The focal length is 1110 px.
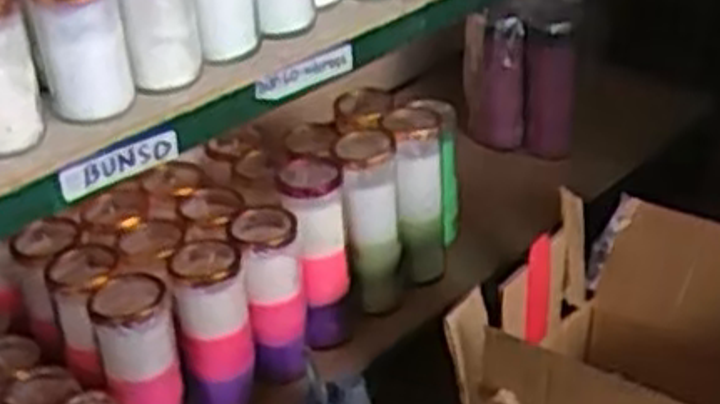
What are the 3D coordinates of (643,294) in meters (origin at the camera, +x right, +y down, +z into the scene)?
(0.330, 0.108, 1.279)

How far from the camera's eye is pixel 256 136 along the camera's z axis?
4.712ft

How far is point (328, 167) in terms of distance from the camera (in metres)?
1.26

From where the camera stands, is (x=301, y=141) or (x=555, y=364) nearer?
(x=555, y=364)

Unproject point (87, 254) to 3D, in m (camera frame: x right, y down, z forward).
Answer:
(-0.288, 0.055, 1.191)

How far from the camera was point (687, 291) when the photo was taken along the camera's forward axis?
1260mm

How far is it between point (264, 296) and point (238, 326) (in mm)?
43

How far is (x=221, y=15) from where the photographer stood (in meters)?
0.98

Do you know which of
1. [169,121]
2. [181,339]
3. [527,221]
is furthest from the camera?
[527,221]

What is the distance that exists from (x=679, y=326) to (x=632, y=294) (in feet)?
0.22

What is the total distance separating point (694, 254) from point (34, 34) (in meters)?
0.78

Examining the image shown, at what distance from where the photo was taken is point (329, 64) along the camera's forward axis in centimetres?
105.4

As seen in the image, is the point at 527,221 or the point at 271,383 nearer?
the point at 271,383

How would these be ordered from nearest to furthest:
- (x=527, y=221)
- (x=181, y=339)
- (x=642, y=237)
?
(x=181, y=339), (x=642, y=237), (x=527, y=221)

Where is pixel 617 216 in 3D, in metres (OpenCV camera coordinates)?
(0.306, 0.017, 1.305)

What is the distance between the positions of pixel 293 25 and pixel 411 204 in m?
0.37

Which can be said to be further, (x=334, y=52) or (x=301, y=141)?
(x=301, y=141)

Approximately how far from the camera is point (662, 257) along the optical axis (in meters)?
1.29

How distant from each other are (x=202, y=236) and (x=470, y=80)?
2.125 ft

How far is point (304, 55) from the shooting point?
41.31 inches

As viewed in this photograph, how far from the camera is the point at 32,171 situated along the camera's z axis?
85.0 centimetres

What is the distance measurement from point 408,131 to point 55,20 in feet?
1.82

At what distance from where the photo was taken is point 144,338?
1092 millimetres
